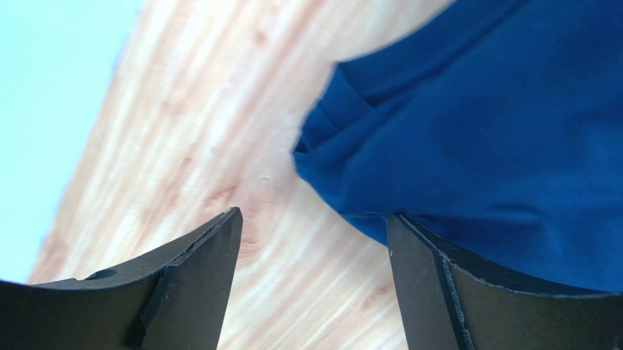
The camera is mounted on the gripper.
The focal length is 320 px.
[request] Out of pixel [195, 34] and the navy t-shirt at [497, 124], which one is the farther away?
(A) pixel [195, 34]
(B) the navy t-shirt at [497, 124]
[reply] A
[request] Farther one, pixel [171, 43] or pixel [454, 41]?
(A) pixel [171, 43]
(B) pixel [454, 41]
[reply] A
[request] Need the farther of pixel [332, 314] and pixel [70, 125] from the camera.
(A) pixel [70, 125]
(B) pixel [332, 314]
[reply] A
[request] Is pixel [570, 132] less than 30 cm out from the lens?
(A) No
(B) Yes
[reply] B
